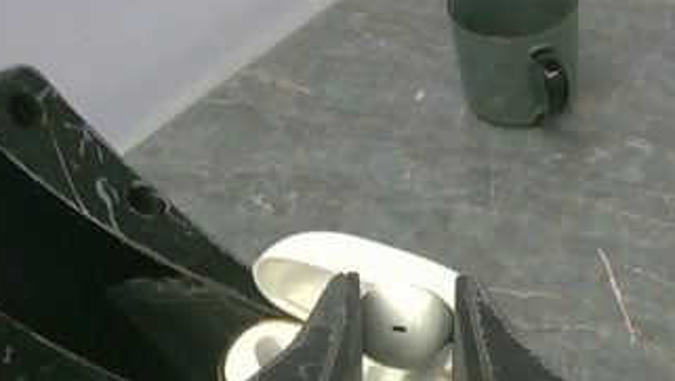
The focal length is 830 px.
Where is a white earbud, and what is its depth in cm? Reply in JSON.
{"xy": [406, 318], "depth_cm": 15.0}
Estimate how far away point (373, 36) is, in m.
0.701
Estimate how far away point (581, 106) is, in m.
0.608
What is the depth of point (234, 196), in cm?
59.8
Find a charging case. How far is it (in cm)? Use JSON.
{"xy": [297, 266], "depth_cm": 16.7}
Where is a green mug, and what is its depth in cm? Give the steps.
Location: (514, 7)
Endpoints: (455, 43), (577, 43)
Size in pixels = 577 − 455 = 122 px
Real size ≈ 8.2 cm
Distance = focal length × real size / size in pixels = 830 × 8.2 / 122 = 55.8 cm
